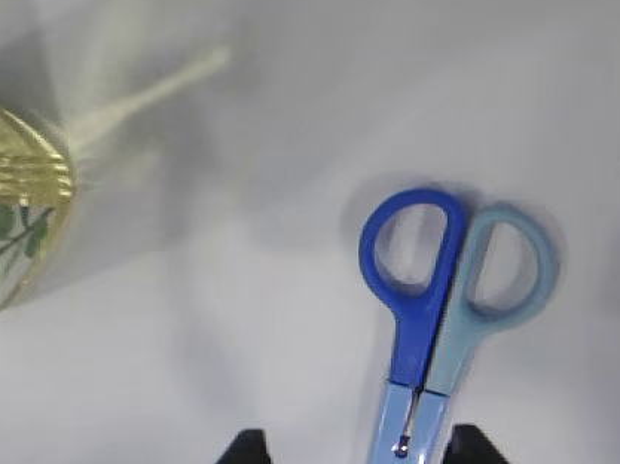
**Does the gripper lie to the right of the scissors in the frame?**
No

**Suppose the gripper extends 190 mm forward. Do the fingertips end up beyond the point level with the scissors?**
Yes

